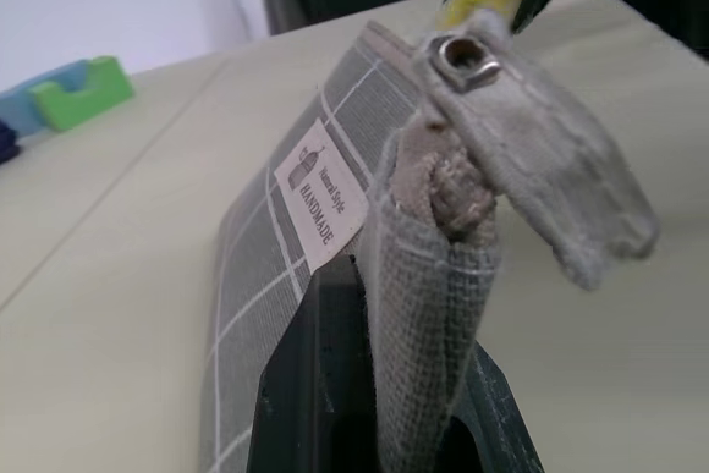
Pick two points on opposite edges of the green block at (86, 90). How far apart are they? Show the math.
Physical size ~ 11.0 cm
Edge pixels: (41, 113), (123, 72)
Size in the image = sqrt((123 - 41)**2 + (113 - 72)**2) = 92 px
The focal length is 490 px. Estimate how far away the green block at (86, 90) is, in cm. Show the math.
Distance = focal length * physical size / size in the image = 490 * 11.0 / 92 = 58.6 cm
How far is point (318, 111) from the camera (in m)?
0.177
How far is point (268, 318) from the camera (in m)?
0.144
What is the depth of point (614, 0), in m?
0.351
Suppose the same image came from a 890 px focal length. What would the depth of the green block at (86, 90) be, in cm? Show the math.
Distance = focal length * physical size / size in the image = 890 * 11.0 / 92 = 106.4 cm
